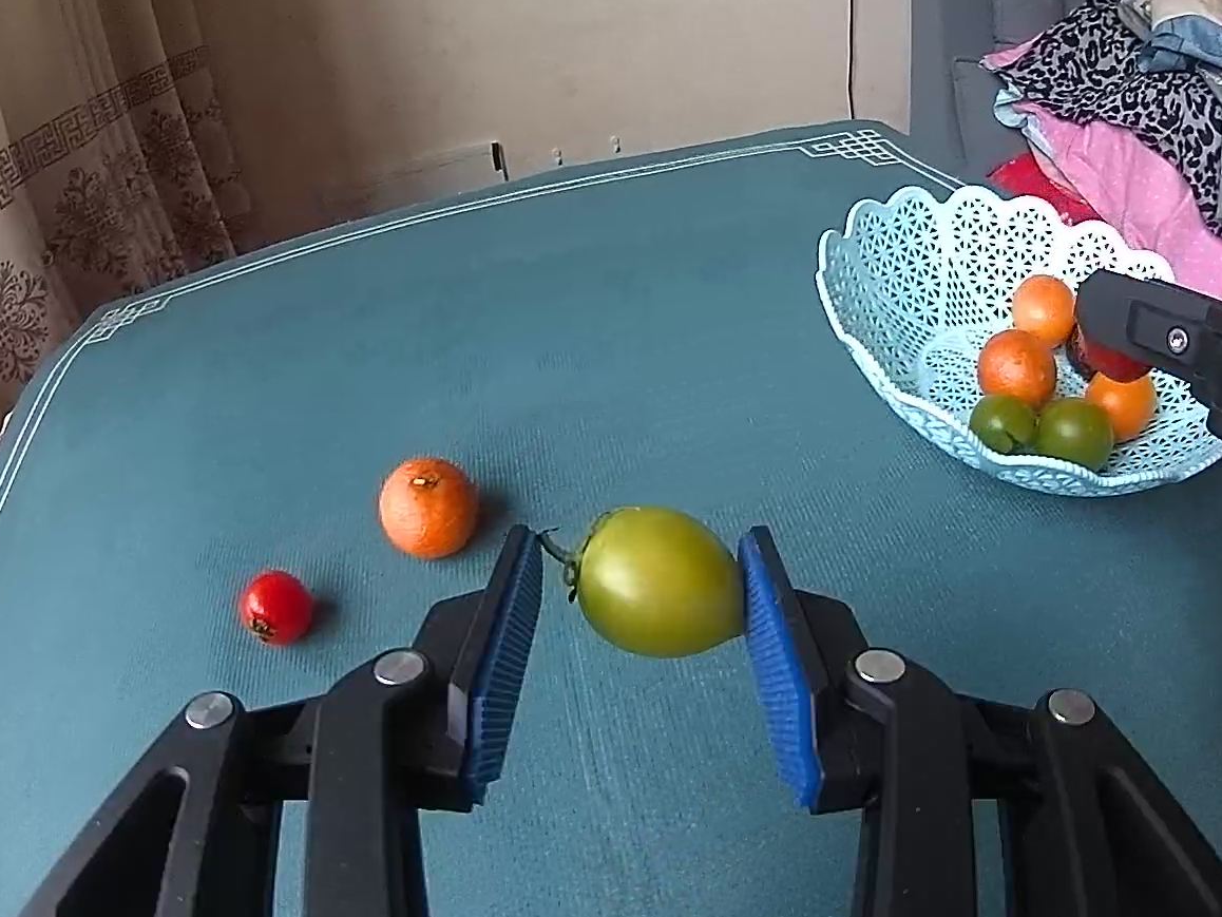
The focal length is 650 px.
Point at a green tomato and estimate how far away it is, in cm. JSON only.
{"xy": [659, 581], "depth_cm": 10.6}
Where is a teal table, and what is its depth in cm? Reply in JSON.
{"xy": [537, 326], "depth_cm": 35.6}
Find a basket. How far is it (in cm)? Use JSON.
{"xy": [938, 242], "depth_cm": 32.7}
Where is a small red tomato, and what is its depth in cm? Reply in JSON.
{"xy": [275, 606], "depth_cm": 20.5}
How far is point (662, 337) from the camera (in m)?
0.340
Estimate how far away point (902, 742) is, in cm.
6.4
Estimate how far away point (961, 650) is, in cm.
19.3
